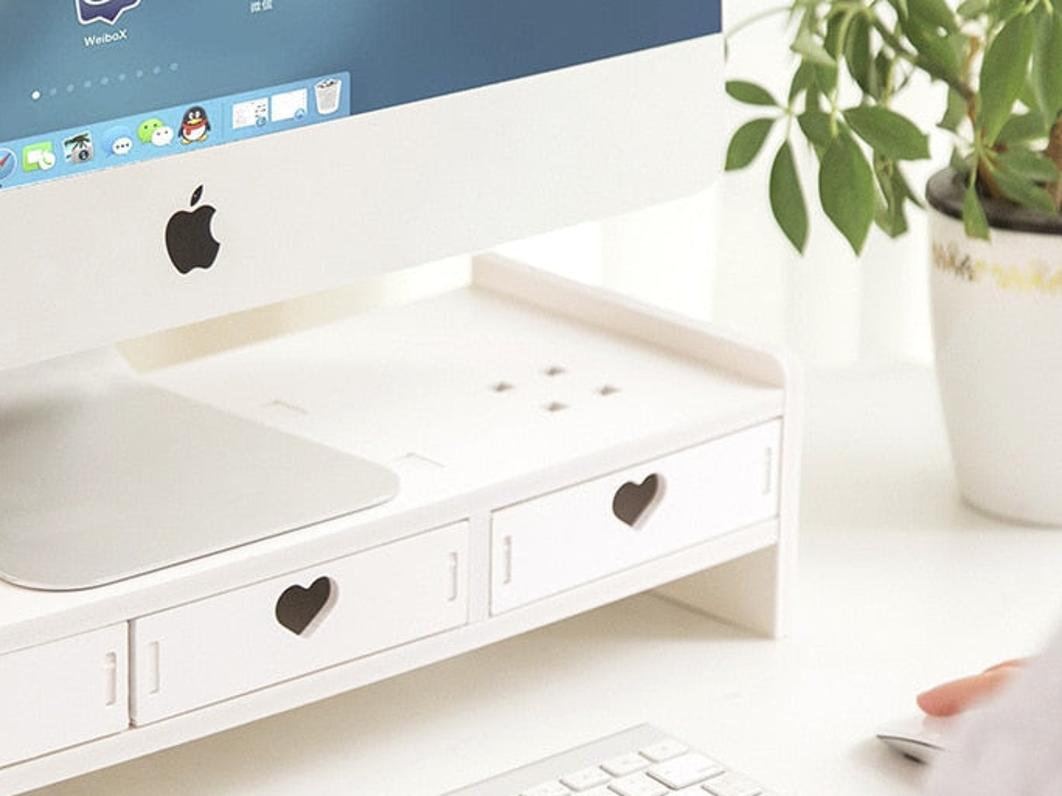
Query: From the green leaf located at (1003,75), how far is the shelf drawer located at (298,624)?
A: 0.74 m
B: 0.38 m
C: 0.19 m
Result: B: 0.38 m
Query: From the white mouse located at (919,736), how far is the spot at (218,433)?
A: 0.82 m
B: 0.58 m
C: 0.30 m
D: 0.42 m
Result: C: 0.30 m
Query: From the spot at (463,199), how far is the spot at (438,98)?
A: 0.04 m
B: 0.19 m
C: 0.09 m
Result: A: 0.04 m
